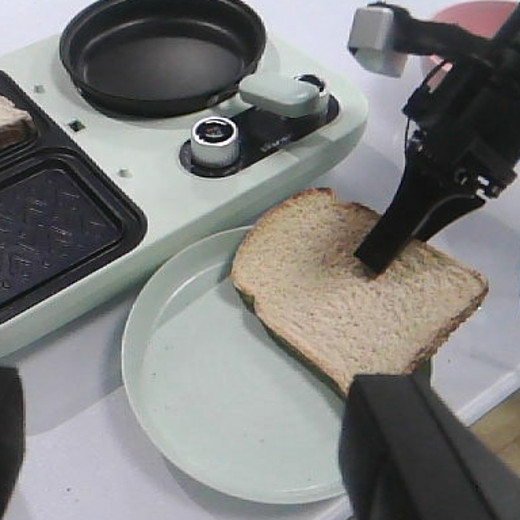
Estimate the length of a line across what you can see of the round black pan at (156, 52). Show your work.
True size ~ 16.1 cm
Edge pixels: (60, 51), (262, 51)
Apparent size = 262 - 60 = 202 px
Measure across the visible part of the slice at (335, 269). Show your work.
True size ~ 14.2 cm
Edge pixels: (266, 212), (434, 352)
Apparent size = sqrt((434 - 266)**2 + (352 - 212)**2) = 219 px
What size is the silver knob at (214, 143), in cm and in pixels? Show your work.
True size ~ 3.6 cm
Edge pixels: (214, 117), (214, 167)
Apparent size = 167 - 117 = 50 px
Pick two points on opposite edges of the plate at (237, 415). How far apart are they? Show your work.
True size ~ 16.8 cm
Edge pixels: (162, 265), (289, 503)
Apparent size = sqrt((289 - 162)**2 + (503 - 265)**2) = 270 px
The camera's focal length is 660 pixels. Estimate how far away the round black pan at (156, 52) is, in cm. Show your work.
Distance from the camera = focal length * true size / apparent size = 660 * 16.1 / 202 = 52.6 cm
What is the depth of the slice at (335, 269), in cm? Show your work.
Distance from the camera = focal length * true size / apparent size = 660 * 14.2 / 219 = 42.8 cm
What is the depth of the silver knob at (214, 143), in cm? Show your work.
Distance from the camera = focal length * true size / apparent size = 660 * 3.6 / 50 = 47.5 cm
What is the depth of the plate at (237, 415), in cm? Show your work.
Distance from the camera = focal length * true size / apparent size = 660 * 16.8 / 270 = 41.1 cm
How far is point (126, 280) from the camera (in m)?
0.428
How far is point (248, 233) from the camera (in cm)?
45.6
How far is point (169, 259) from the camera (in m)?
0.443
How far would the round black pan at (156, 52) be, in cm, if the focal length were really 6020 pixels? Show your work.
Distance from the camera = focal length * true size / apparent size = 6020 * 16.1 / 202 = 479.8 cm
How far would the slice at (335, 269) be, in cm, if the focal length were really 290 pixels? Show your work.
Distance from the camera = focal length * true size / apparent size = 290 * 14.2 / 219 = 18.8 cm
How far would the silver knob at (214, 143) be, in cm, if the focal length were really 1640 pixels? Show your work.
Distance from the camera = focal length * true size / apparent size = 1640 * 3.6 / 50 = 118.1 cm
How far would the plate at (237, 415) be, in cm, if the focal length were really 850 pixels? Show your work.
Distance from the camera = focal length * true size / apparent size = 850 * 16.8 / 270 = 52.9 cm
